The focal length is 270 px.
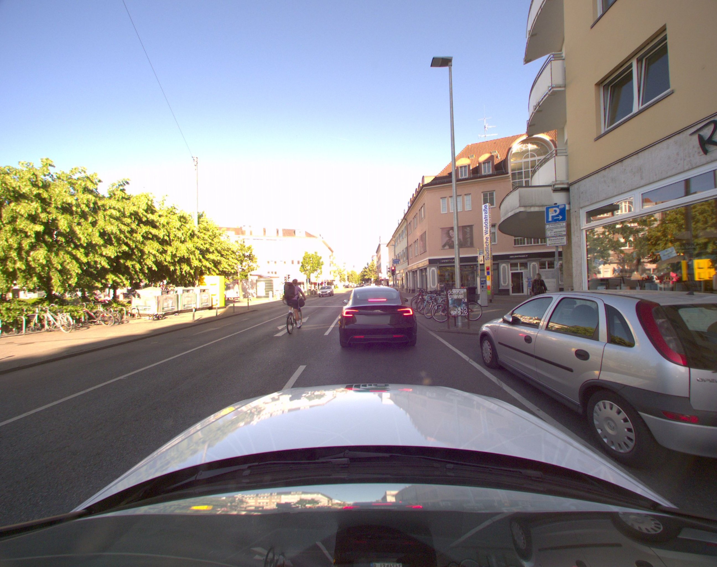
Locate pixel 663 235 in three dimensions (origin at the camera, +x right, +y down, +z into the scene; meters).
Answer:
(12.19, -1.86, 10.91)

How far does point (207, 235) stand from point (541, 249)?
27620mm

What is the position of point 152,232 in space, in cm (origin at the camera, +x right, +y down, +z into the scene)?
(-1145, -265, 1453)

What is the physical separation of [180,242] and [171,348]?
1209cm

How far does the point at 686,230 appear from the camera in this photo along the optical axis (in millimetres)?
8610

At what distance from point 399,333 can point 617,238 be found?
778 centimetres

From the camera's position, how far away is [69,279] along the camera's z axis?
10855 mm

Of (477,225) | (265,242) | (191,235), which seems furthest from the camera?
(265,242)

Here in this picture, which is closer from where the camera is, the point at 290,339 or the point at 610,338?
the point at 610,338

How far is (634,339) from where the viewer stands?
7.15 feet

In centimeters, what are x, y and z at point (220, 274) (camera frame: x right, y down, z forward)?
(-1204, -64, 2252)

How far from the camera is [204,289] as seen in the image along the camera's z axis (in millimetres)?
18034

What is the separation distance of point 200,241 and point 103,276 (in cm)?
626

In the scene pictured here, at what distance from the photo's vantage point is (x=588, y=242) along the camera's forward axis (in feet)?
26.7

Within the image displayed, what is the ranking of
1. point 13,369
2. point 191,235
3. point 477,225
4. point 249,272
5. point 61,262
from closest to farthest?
point 13,369 → point 61,262 → point 191,235 → point 477,225 → point 249,272

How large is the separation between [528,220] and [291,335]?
31.4 ft

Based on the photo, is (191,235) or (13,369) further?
(191,235)

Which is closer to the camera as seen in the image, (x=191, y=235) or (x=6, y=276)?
(x=6, y=276)

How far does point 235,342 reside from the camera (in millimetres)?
7453

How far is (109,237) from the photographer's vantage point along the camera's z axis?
12.7 metres

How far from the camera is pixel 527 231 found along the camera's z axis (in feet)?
41.4

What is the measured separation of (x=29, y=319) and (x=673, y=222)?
25.5 metres

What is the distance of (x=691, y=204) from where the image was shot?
5.74 m
